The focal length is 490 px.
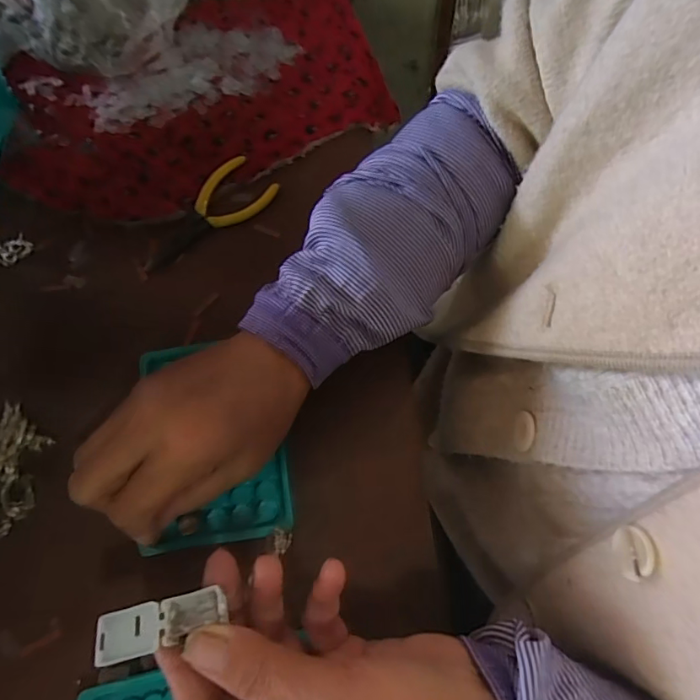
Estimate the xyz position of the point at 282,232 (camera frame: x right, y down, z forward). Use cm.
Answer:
(-5.4, -9.4, 39.1)

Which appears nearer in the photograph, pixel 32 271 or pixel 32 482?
pixel 32 482

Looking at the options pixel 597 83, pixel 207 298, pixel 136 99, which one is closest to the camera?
pixel 597 83

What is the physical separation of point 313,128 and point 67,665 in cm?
42.2

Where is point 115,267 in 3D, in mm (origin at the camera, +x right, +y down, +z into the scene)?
(-184, -65, 385)

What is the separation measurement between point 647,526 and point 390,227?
7.89 inches

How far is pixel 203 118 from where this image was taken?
440mm

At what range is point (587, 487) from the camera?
0.838 ft

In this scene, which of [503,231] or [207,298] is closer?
[503,231]

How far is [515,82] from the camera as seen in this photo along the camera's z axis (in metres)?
0.28

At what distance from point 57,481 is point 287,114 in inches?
13.49

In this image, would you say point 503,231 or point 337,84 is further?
point 337,84

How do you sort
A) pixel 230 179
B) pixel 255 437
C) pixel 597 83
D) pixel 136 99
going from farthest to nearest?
pixel 136 99 > pixel 230 179 > pixel 255 437 > pixel 597 83

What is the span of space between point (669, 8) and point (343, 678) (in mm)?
286

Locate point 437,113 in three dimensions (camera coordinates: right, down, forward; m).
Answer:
(0.057, -0.155, 0.322)

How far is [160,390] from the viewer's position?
262 millimetres

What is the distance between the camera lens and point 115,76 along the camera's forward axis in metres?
0.47

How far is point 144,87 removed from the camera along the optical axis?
458 mm

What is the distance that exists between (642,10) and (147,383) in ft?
0.94

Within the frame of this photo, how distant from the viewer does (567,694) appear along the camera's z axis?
0.19 meters

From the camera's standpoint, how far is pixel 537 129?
0.29 m

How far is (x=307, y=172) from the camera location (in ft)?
1.36

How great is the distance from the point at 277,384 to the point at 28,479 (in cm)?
18.3
